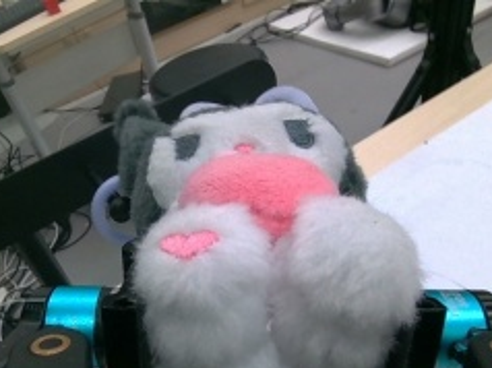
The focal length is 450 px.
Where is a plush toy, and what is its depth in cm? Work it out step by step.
Position in the image: (278, 278)
Endpoints: (142, 301), (416, 258)
Apparent span = sqrt((416 - 142)**2 + (301 - 258)**2) = 277 px
Real span ~ 4.2 cm
Distance = focal length * real span / apparent span = 450 * 4.2 / 277 = 6.8 cm
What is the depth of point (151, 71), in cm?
179.4
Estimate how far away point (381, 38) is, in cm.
205.2
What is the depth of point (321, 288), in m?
0.061
